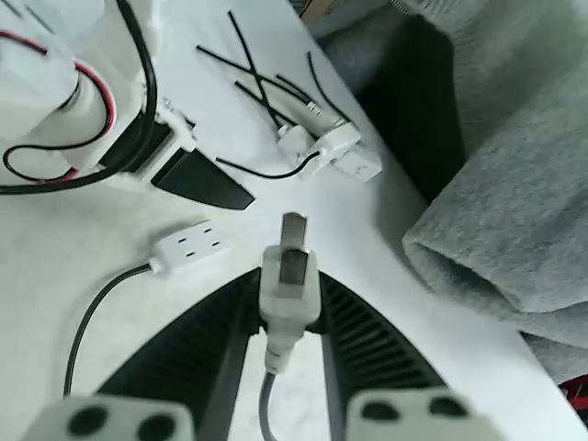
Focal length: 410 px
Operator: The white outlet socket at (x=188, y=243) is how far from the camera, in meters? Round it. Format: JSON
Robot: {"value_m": 0.30}
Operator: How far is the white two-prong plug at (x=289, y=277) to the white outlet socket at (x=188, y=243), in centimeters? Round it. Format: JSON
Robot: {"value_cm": 20}
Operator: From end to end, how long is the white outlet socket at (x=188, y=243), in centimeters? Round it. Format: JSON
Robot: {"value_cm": 6}
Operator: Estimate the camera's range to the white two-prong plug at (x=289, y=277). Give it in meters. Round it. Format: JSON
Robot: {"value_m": 0.12}
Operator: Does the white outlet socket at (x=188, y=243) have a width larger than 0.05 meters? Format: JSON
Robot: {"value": false}
